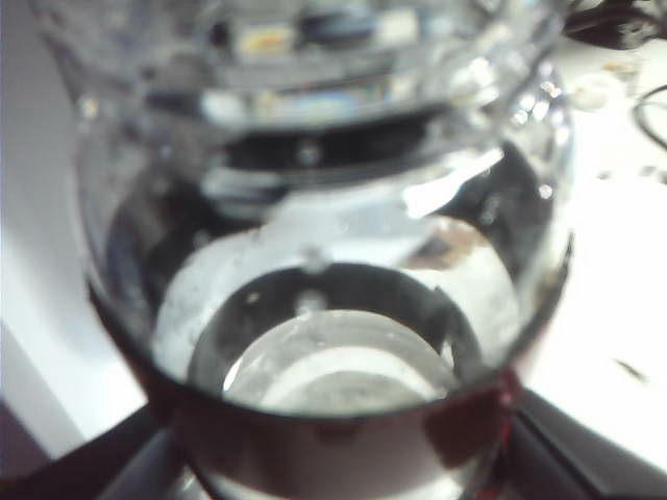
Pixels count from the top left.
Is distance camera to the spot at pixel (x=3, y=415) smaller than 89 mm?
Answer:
no
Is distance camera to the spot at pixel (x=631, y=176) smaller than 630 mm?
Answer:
yes
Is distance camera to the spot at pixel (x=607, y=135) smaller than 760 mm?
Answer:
yes
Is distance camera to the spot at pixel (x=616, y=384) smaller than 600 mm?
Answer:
yes
